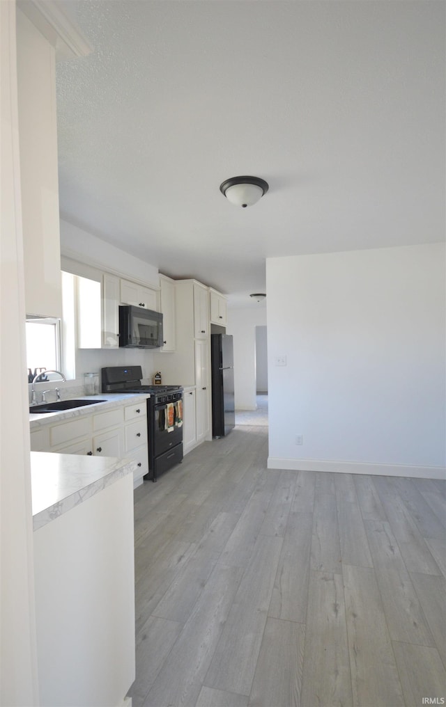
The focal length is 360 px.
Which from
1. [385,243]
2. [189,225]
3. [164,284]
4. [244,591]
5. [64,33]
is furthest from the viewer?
[164,284]

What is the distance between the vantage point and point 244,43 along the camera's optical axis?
1.24 meters

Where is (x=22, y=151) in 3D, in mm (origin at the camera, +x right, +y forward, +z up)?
(-483, 873, 488)

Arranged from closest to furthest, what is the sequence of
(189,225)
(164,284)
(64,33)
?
(64,33) → (189,225) → (164,284)

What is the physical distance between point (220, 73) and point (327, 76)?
0.41 m

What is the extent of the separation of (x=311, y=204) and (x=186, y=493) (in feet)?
8.78

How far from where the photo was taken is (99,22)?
116 cm

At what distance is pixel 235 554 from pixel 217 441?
9.88 feet

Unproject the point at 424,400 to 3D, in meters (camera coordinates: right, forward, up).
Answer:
(2.06, 3.69, -0.48)

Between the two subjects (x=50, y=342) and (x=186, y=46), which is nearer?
(x=186, y=46)

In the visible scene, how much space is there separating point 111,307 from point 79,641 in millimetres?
2818

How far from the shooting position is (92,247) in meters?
3.14

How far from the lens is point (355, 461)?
387cm

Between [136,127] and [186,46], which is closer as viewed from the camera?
[186,46]

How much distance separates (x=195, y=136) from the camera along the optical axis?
1754mm

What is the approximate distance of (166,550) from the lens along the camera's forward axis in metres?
2.38

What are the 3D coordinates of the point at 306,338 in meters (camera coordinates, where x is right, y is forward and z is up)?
(0.92, 3.98, 0.16)

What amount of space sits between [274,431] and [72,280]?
2616 mm

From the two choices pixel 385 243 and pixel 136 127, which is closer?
pixel 136 127

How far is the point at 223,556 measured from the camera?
2.31 metres

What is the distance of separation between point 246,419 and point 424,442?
390cm

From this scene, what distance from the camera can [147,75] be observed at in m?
1.37

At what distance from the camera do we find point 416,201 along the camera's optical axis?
2580 mm
